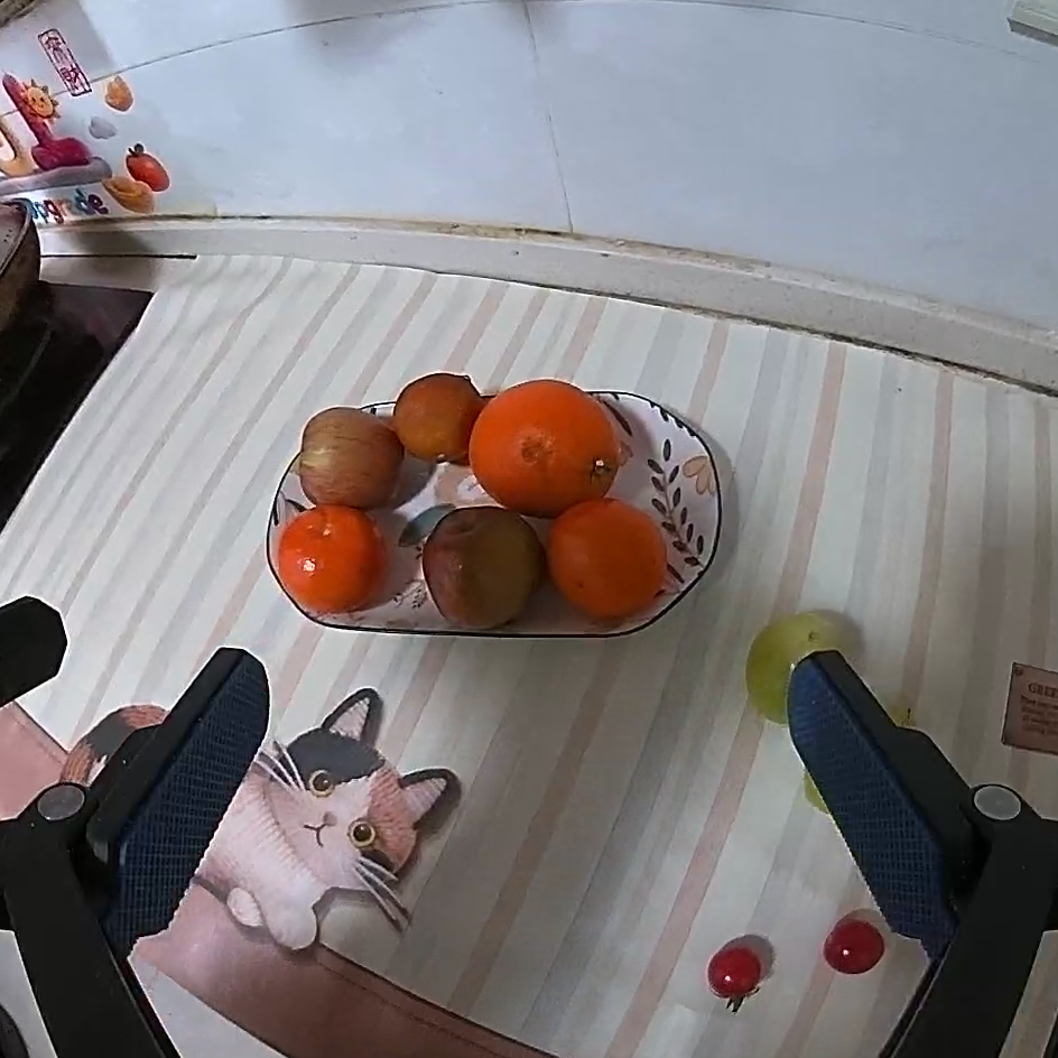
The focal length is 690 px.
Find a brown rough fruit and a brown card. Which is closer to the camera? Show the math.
Brown rough fruit: at (483, 556), depth ≈ 34.4 cm
Brown card: at (1056, 713), depth ≈ 29.0 cm
Comparison: 29.0 < 34.4
Answer: brown card
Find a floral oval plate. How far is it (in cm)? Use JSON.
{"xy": [670, 470], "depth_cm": 40.9}
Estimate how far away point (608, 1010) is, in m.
0.27
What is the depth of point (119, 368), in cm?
59.7
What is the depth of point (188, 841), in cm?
7.9
